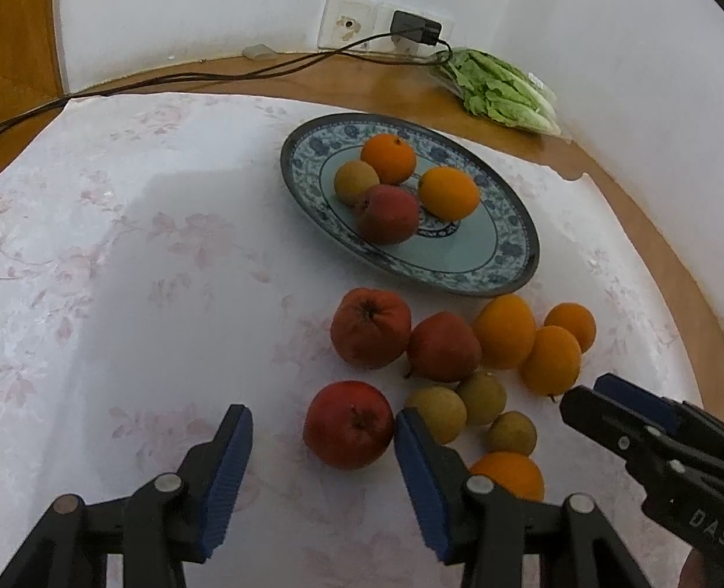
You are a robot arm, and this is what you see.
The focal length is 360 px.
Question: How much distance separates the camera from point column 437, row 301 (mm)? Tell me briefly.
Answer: It's about 184 mm away.

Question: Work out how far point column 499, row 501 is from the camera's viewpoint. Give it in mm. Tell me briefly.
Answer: That's 67 mm.

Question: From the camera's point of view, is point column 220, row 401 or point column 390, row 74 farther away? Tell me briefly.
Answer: That would be point column 390, row 74.

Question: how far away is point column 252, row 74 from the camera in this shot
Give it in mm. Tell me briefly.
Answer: About 316 mm from the camera.

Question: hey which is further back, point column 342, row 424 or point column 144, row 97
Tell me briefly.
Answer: Farther: point column 144, row 97

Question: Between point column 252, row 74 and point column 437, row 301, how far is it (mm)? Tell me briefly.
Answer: I'd say 310 mm.

